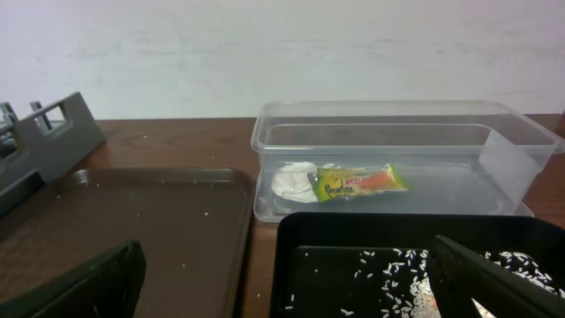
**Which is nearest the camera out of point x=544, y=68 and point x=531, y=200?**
Point x=531, y=200

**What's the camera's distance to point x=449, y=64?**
22.0in

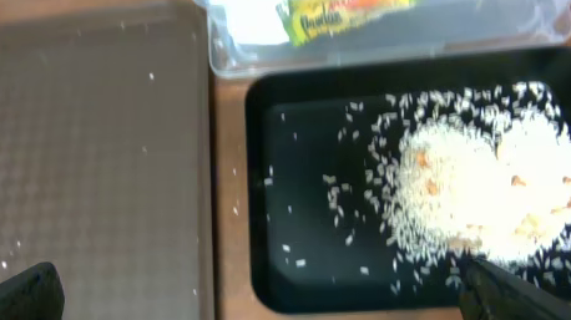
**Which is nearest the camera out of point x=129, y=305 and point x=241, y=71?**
Point x=129, y=305

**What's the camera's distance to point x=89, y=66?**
15.4in

